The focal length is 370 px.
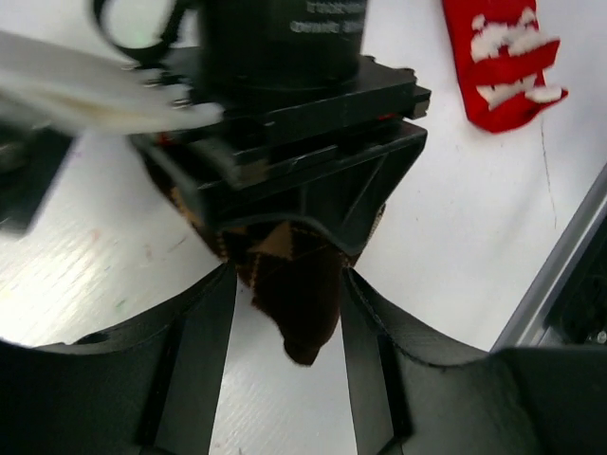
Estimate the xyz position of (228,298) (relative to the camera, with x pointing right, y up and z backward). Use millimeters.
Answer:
(-27, -25, -133)

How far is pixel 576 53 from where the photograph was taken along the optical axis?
30.6 centimetres

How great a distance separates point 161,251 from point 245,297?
2.05 inches

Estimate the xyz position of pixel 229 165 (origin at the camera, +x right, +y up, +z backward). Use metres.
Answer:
(-0.018, 0.016, -0.093)

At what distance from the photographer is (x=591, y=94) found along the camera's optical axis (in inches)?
12.24

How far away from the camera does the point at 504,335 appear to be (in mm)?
273

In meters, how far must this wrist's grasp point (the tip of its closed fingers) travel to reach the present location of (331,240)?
0.030

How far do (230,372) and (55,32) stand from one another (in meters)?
0.198

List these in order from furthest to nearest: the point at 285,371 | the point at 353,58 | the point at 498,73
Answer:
the point at 498,73
the point at 285,371
the point at 353,58

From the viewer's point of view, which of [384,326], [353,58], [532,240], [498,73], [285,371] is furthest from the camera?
[532,240]

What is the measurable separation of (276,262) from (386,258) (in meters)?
0.091

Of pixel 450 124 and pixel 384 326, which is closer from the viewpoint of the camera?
pixel 384 326

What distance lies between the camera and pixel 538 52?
0.863 ft

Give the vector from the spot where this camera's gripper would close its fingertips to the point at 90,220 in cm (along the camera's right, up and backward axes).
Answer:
(-10.1, 2.2, -3.7)

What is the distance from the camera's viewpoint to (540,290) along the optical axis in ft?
0.938

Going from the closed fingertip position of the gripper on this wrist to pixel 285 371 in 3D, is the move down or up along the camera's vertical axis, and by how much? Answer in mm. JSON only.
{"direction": "down", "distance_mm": 65}

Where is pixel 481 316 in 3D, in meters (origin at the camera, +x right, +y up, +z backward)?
(0.130, -0.062, -0.267)

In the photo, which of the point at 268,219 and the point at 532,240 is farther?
the point at 532,240

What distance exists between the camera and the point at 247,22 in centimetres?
9.9

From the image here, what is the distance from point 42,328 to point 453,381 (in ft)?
0.653

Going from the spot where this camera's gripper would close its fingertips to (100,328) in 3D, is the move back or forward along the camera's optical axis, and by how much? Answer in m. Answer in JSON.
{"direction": "forward", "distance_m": 0.037}

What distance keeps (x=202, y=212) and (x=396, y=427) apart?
0.229 ft

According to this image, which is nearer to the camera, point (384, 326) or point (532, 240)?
point (384, 326)

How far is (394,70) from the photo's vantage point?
0.130 metres

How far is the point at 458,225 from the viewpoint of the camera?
0.262m

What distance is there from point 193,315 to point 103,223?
123 millimetres

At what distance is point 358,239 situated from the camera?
0.602 ft
